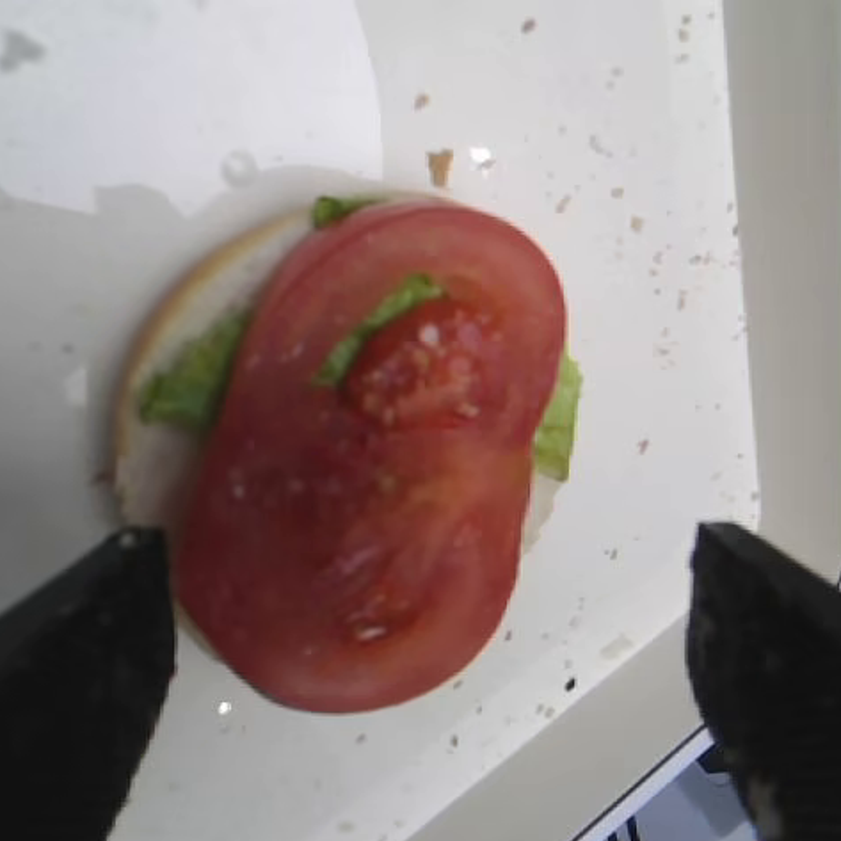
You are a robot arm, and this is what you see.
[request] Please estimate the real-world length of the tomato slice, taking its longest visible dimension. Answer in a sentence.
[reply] I'd put the tomato slice at 9.0 cm.
